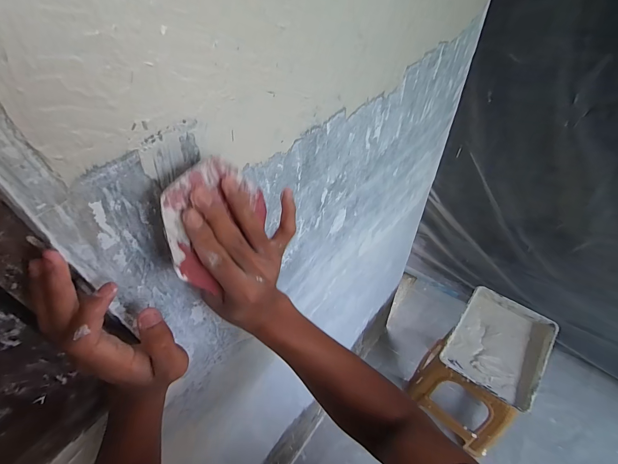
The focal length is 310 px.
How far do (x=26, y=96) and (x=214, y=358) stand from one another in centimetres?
35.6

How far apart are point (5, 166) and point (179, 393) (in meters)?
0.326

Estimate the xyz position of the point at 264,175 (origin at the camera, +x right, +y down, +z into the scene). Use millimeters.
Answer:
(-49, -61, 344)

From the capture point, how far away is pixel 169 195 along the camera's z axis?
8.76 inches

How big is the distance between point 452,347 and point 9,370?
45.98 inches

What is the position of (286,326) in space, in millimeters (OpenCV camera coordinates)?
(-25, 105, 344)

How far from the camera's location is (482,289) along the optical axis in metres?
1.203

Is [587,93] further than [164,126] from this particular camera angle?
Yes

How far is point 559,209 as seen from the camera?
1.003 m

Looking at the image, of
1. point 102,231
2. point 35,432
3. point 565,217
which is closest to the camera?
point 102,231

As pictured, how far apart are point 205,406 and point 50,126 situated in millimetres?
439

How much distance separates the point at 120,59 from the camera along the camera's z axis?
0.189 m

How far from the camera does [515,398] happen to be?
97.2 cm

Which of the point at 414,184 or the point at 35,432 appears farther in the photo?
the point at 414,184

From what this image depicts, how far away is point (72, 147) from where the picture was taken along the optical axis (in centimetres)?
18.9

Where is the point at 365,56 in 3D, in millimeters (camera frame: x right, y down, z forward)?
(71, -222, 400)

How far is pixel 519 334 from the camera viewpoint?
112.8 centimetres

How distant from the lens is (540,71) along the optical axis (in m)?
0.776

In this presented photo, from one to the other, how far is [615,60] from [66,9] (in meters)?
0.955

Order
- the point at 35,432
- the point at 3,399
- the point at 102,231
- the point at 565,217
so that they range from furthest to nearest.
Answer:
1. the point at 565,217
2. the point at 35,432
3. the point at 3,399
4. the point at 102,231

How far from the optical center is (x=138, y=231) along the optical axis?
249mm

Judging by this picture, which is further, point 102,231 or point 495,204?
point 495,204

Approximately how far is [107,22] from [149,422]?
33.7 cm
